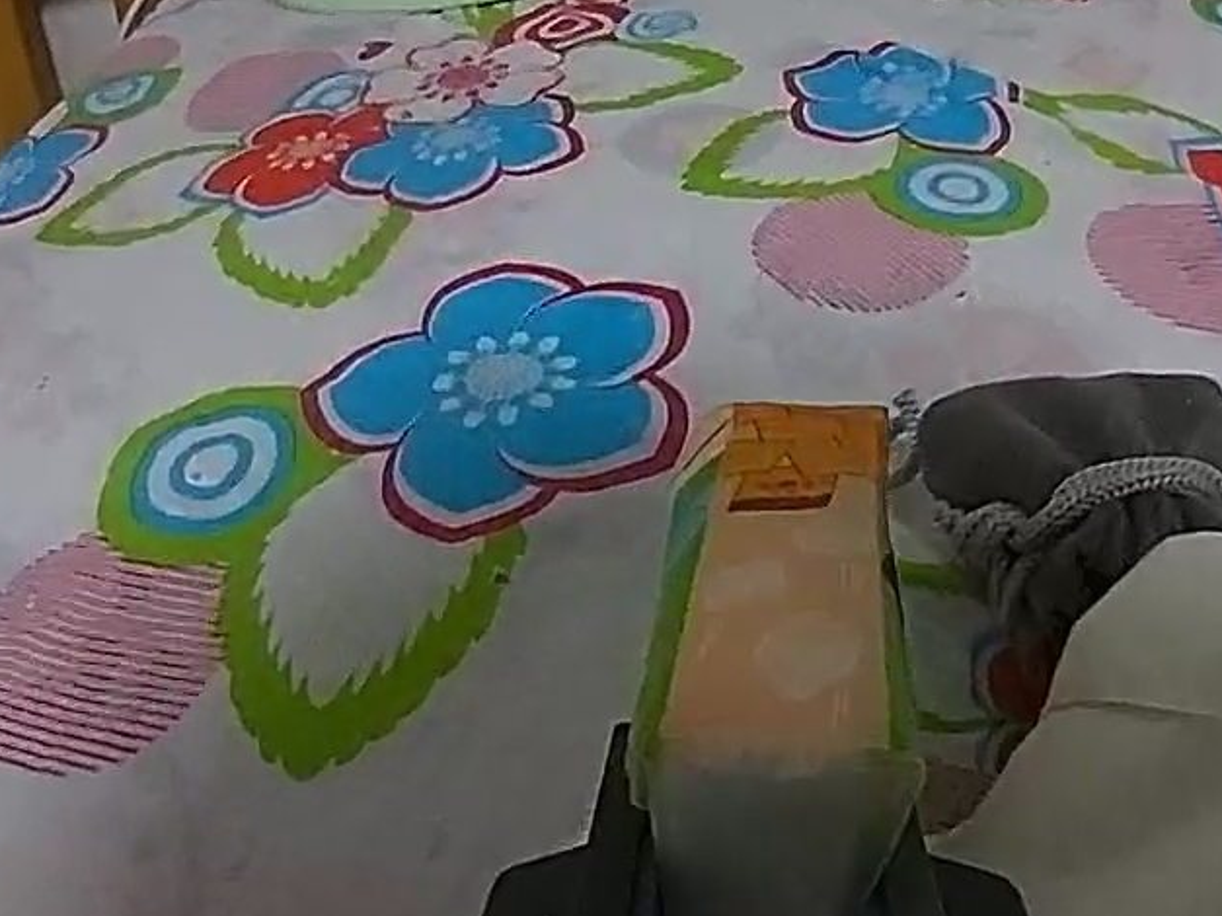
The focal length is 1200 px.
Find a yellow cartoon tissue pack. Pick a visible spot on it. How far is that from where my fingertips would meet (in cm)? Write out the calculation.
Where the fingertips would meet: at (739, 765), depth: about 13.1 cm
Yellow cartoon tissue pack: at (778, 764), depth: about 9.3 cm
Ahead = object depth - fingertip depth = 9.3 - 13.1 = -3.8 cm
Right of the fingertips: about 0.3 cm
Down from the fingertips: about -1.0 cm
Straight-line distance = sqrt(ahead^2 + right^2 + down^2) = sqrt((-3.8)^2 + 0.3^2 + (-1.0)^2) = 3.9 cm
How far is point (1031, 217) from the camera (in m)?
0.314
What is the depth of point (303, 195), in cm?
33.3
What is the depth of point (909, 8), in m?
0.439
